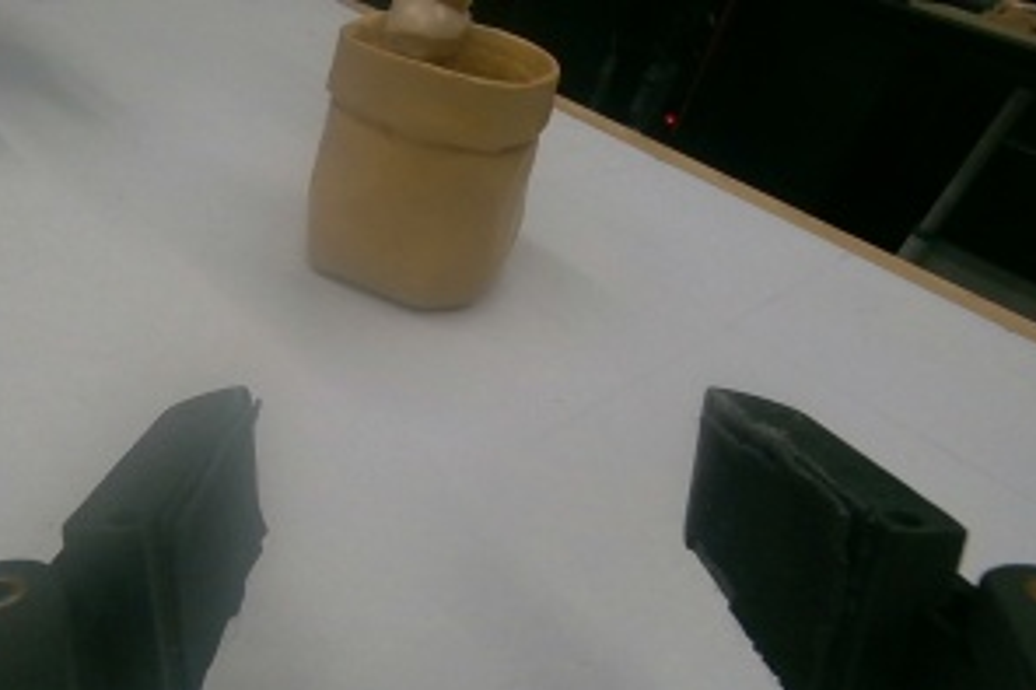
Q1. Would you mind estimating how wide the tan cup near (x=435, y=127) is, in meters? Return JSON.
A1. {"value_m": 0.066}

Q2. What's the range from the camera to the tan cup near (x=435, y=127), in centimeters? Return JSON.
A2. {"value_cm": 21.5}

